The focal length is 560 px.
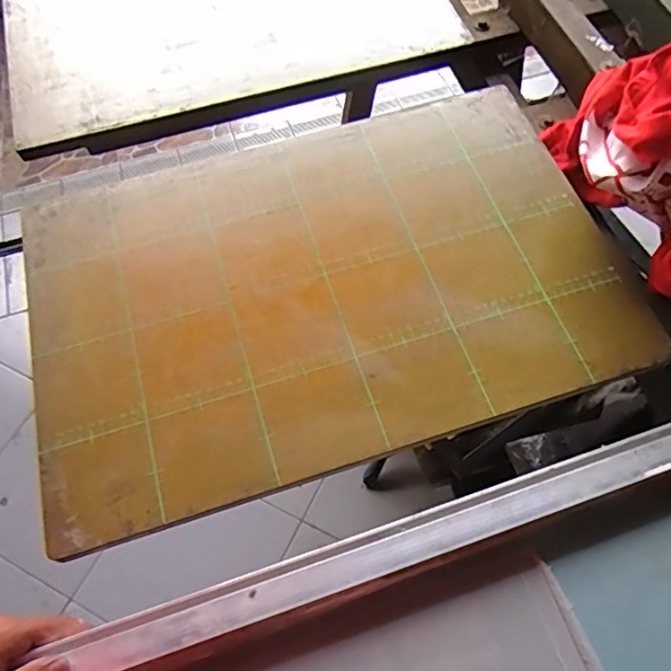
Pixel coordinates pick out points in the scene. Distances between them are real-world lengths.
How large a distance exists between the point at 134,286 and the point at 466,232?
353 mm

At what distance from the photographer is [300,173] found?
2.107 feet

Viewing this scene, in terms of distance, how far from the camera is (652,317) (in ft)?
1.774

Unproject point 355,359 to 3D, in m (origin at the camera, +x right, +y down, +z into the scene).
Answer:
(0.020, 0.024, 0.535)

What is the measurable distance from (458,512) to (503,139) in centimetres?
43.9

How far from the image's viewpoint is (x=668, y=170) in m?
0.503

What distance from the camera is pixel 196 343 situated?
550 millimetres

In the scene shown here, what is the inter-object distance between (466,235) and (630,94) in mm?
202

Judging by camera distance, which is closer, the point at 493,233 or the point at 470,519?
the point at 470,519

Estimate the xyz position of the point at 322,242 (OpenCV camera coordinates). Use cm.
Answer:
(-1.3, -9.9, 59.6)

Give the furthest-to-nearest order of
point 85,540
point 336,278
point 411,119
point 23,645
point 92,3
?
1. point 92,3
2. point 411,119
3. point 336,278
4. point 85,540
5. point 23,645

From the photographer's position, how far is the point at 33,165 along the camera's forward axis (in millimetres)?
1817

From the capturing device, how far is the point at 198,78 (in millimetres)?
741

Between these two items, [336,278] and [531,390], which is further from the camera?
[336,278]

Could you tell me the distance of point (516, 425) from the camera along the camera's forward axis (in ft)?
3.434

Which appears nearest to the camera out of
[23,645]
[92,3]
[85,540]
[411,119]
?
[23,645]

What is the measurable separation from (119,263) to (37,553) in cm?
113.9

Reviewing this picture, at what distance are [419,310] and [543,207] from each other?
0.188 meters

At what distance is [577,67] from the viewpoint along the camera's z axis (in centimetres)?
66.7

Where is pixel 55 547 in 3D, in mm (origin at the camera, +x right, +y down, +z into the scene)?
(-231, 175, 462)

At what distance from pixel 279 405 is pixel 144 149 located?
5.477 feet

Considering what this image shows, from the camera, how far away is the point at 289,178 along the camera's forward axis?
25.19 inches

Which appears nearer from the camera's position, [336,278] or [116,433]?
[116,433]
